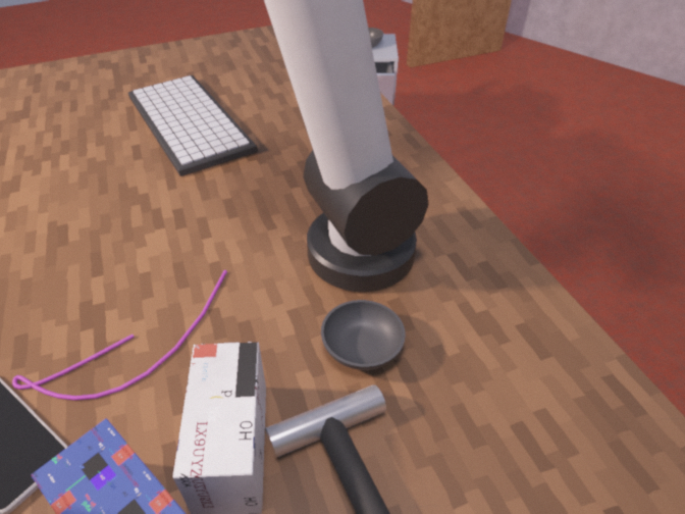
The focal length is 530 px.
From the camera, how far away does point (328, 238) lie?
2.088 feet

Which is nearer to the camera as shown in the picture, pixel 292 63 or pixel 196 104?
pixel 292 63

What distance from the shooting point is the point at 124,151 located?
838 mm

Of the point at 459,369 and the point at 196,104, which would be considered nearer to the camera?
the point at 459,369

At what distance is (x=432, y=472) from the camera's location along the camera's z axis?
0.469 meters

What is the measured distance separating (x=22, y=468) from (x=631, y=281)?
1.843 meters

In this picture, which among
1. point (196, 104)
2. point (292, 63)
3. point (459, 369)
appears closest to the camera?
point (292, 63)

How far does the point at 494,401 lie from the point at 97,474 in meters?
0.358

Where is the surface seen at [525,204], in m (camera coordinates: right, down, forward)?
(0.706, -0.205, 2.113)

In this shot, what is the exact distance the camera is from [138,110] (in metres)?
0.926

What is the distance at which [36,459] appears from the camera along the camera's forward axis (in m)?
0.457

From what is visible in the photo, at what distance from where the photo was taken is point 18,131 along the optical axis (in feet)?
2.907

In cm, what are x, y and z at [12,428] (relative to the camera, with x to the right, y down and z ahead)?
(-31.2, 16.3, 47.8)

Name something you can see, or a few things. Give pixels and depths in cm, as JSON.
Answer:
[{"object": "bowl", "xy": [363, 335], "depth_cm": 57.1}, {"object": "box", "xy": [223, 430], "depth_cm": 41.0}]

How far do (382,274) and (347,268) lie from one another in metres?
0.041

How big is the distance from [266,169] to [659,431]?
22.81 inches

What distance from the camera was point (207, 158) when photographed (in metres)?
0.798

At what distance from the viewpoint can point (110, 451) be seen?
0.393 meters
